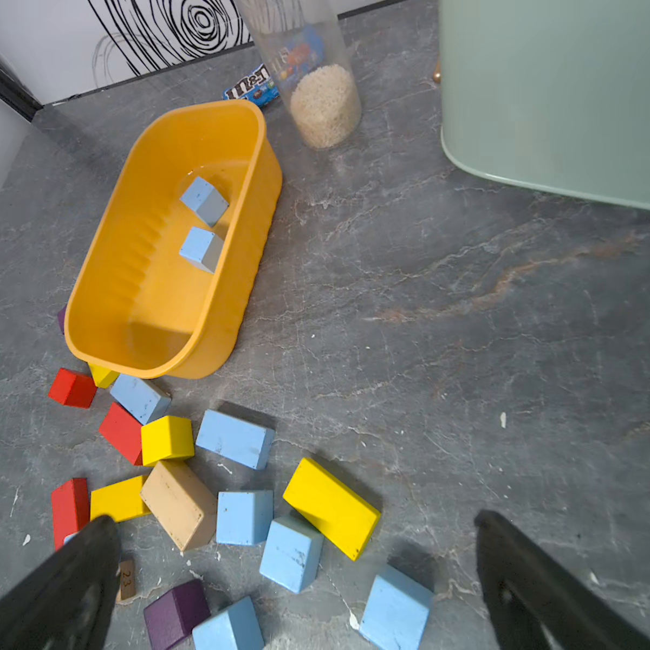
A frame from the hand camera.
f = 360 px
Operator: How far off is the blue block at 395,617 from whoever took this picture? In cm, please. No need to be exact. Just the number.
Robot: 20
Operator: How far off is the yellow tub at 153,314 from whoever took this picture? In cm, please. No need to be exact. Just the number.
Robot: 38
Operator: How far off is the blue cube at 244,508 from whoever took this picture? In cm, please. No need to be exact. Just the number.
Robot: 25
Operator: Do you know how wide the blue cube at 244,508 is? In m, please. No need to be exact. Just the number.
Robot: 0.04
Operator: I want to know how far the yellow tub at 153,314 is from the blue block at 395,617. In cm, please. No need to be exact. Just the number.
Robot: 31
